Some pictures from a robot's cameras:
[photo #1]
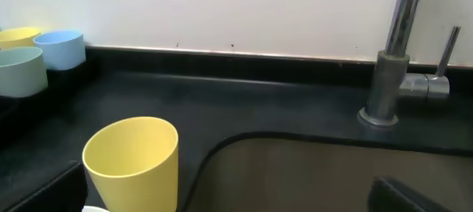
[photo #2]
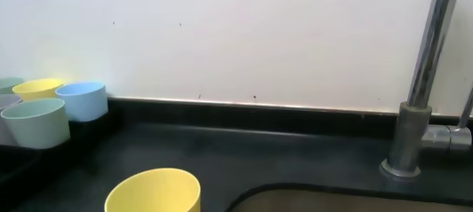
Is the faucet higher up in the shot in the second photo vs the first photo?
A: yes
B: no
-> B
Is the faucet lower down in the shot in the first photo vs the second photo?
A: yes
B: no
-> B
